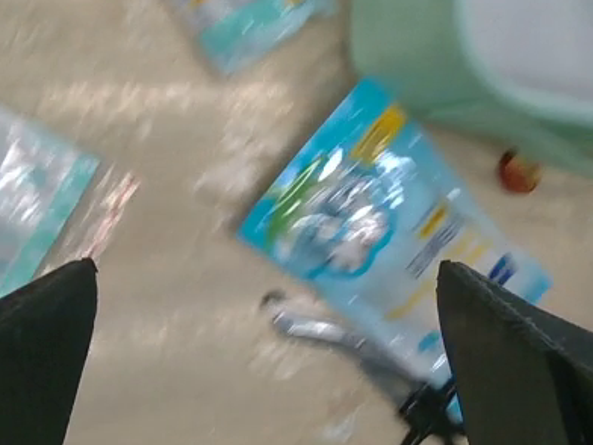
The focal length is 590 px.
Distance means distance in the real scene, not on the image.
Measured point to point, point <153, 230> and point <413, 298> are thirteen centimetres apart.
Measured point to point, point <204, 56> and point <443, 176> are thirteen centimetres apart.
Measured point to point, point <534, 320> and point <472, 413> are three centimetres apart.
